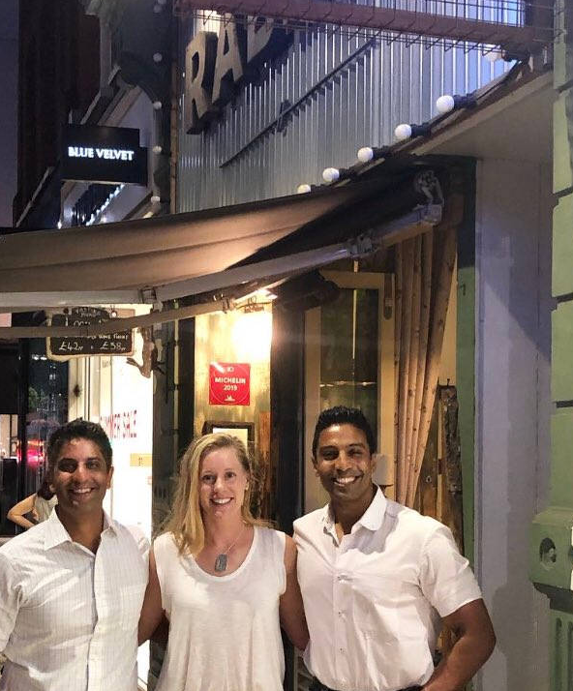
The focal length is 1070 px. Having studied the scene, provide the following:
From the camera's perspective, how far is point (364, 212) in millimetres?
4997

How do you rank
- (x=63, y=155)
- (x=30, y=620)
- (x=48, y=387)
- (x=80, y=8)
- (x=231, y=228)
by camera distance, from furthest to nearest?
(x=48, y=387)
(x=80, y=8)
(x=63, y=155)
(x=231, y=228)
(x=30, y=620)

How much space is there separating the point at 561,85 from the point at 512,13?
0.37 metres

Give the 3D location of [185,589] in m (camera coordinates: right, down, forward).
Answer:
(-0.32, 0.79, 3.37)

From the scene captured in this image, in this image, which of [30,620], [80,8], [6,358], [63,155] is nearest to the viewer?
[30,620]

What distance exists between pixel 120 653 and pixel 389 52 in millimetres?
3356

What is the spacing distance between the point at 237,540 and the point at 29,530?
0.68m

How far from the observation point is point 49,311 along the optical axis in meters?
7.42

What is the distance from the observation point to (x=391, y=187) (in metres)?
4.94

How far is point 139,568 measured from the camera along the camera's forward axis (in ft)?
11.2

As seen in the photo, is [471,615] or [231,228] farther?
[231,228]

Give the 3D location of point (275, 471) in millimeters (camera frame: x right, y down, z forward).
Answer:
(-70, 798, 6706)

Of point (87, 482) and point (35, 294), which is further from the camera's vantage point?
point (35, 294)

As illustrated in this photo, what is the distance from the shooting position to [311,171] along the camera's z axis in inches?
253

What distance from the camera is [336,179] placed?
567 cm

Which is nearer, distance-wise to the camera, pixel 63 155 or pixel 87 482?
pixel 87 482

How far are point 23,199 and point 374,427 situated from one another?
14.9 meters

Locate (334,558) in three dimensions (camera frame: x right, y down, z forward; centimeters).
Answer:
(15, 69, 340)

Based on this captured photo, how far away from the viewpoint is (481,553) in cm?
461

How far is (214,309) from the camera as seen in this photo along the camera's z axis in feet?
21.0

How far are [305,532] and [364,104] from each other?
2.85 meters

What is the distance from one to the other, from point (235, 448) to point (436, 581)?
2.55ft

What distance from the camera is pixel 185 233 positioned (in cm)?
512
